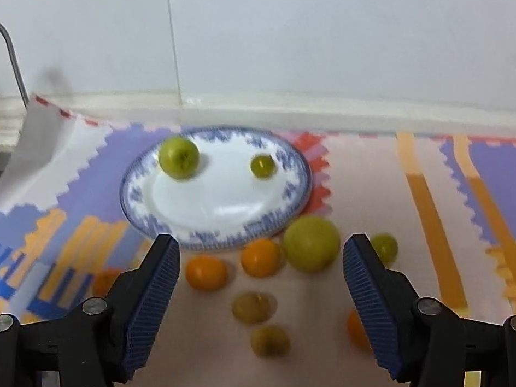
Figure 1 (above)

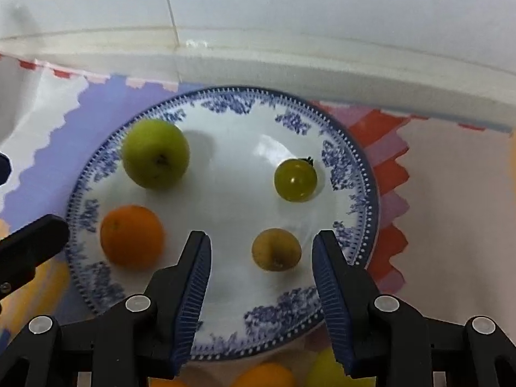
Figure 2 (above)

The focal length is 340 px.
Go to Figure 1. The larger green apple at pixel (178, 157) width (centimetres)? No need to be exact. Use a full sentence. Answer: The real width of the larger green apple at pixel (178, 157) is roughly 5 cm.
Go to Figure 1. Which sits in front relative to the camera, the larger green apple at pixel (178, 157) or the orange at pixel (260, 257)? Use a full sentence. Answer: In the comparison between the larger green apple at pixel (178, 157) and the orange at pixel (260, 257), the closer to the camera is the orange.
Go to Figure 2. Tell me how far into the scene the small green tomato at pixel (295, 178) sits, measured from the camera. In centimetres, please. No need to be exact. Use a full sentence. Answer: The small green tomato at pixel (295, 178) has a depth from the camera of 21 cm.
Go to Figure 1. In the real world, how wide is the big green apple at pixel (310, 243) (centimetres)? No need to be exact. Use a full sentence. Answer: Side to side, the width of the big green apple at pixel (310, 243) is about 5 cm.
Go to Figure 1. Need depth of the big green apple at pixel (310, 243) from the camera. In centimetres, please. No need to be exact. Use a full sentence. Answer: The big green apple at pixel (310, 243) sits 26 cm from the camera.
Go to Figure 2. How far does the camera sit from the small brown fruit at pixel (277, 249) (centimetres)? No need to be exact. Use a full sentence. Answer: The distance from the camera to the small brown fruit at pixel (277, 249) is 17 cm.
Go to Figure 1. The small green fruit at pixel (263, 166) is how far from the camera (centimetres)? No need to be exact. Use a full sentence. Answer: The small green fruit at pixel (263, 166) has a depth from the camera of 38 cm.
